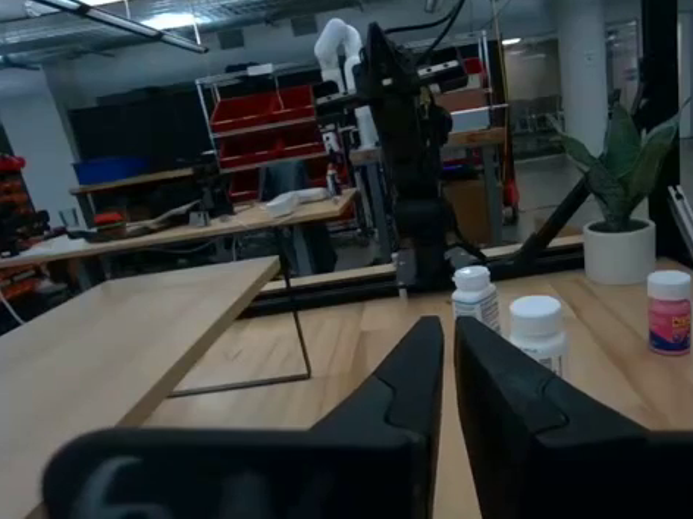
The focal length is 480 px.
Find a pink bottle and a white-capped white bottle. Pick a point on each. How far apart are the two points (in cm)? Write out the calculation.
Pink bottle: at (667, 283), depth ≈ 45.0 cm
White-capped white bottle: at (474, 301), depth ≈ 53.6 cm
Difference across the image ≈ 17.4 cm
Depth difference = 53.6 - 45.0 = 8.6 cm
Distance = sqrt(difference across the image^2 + depth difference^2) = sqrt(17.4^2 + 8.6^2) = 19.4 cm
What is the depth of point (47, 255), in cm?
221.9
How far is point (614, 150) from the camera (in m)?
0.634
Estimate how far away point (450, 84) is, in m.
0.551
